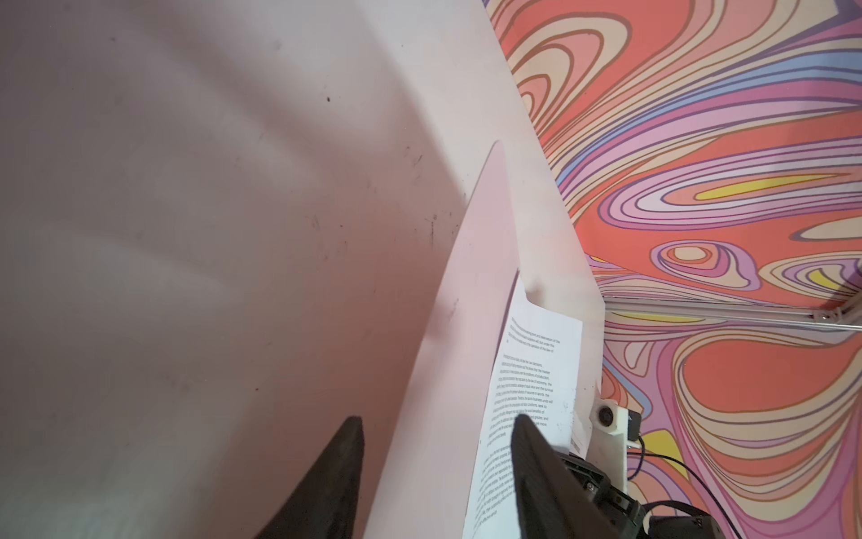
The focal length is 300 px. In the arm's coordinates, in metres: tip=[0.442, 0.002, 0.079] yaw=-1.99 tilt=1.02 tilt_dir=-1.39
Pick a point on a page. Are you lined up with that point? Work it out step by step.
Page: pixel (546, 365)
Spot straight below the gripper: (309, 390)
Gap right in the picture ≈ 0.265 m
Gap up in the picture ≈ -0.044 m (measured parallel to the ground, though from here the point appears above the landing spot)
Picture right, in the arm's axes = (cos(yaw), sin(yaw)) = (cos(-1.99), sin(-1.99)) = (-0.407, -0.913)
Picture up, in the arm's axes = (-sin(yaw), cos(yaw)) = (0.913, -0.407)
Move = gap right * picture right + gap up * picture up = 0.265 * (-0.407, -0.913) + (-0.044) * (0.913, -0.407) = (-0.148, -0.224) m
New position = tip + move = (0.442, 0.002) + (-0.148, -0.224) = (0.294, -0.222) m
Distance to move = sqrt((-0.148)^2 + (-0.224)^2) = 0.268 m
Lined up (within 0.02 m)? 0.268 >= 0.02, so no
